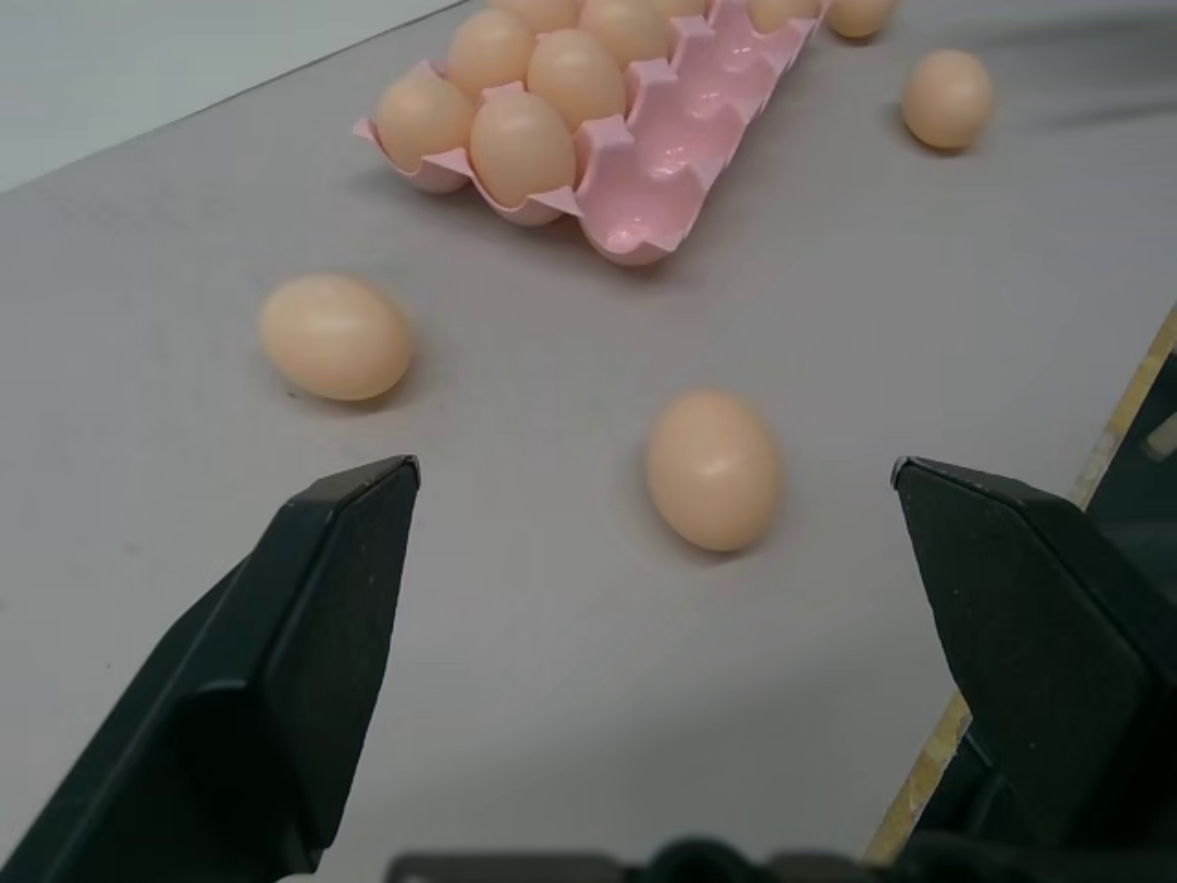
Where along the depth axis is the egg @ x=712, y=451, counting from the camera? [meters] 0.196
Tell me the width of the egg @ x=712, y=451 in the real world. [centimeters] 3.8
